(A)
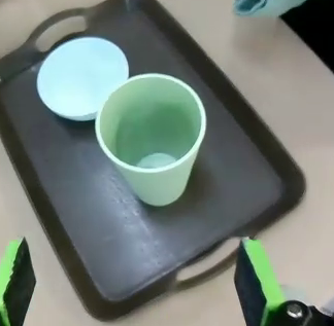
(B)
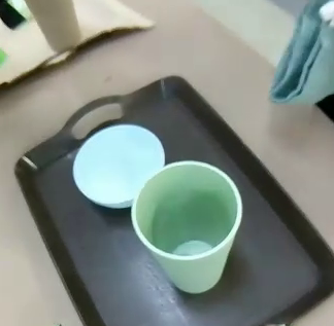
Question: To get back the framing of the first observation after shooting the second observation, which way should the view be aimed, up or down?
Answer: Down

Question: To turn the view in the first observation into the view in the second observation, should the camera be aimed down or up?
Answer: Up

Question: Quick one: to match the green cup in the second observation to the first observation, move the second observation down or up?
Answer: Up

